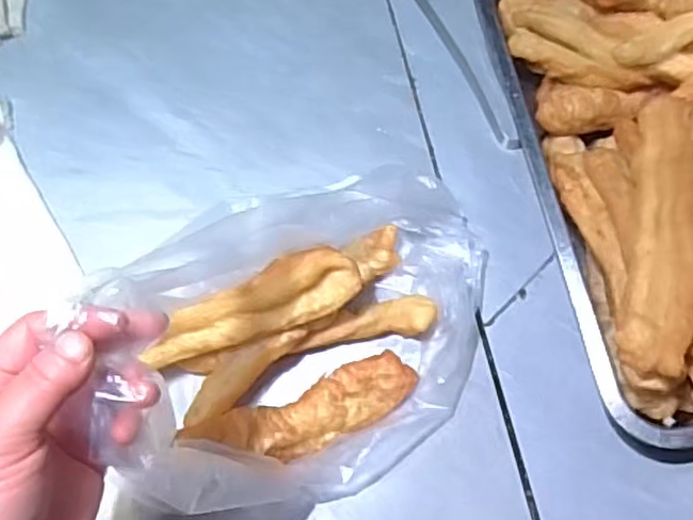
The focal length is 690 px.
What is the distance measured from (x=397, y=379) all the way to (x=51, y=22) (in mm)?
485

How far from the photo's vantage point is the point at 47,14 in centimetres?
67.8

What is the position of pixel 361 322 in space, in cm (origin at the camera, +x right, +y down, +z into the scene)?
(1.2, 4.9, 53.9)

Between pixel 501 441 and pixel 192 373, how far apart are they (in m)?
0.247

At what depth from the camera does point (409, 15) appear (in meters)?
0.661

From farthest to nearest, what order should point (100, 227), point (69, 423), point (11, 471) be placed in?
point (100, 227)
point (69, 423)
point (11, 471)

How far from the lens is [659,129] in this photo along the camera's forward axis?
485 millimetres

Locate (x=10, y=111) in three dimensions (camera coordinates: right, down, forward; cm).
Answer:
(-31.1, -13.8, 63.8)

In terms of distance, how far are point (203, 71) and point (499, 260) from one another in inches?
12.99

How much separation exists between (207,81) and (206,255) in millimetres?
308

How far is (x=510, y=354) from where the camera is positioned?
548mm

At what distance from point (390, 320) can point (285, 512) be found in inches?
6.42

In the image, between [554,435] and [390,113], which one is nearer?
[554,435]

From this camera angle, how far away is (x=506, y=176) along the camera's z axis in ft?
1.975

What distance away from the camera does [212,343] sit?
0.511 m

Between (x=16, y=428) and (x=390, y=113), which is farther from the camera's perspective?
(x=390, y=113)

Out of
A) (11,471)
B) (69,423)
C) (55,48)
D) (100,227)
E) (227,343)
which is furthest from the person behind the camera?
(55,48)

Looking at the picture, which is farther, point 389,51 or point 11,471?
point 389,51

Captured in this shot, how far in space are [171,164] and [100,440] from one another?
0.346 m

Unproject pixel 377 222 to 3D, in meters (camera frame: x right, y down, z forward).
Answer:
(0.025, -0.030, 0.541)

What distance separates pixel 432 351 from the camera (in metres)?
0.535

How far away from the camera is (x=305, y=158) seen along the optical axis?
0.617 metres

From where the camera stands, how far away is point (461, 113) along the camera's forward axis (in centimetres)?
62.4
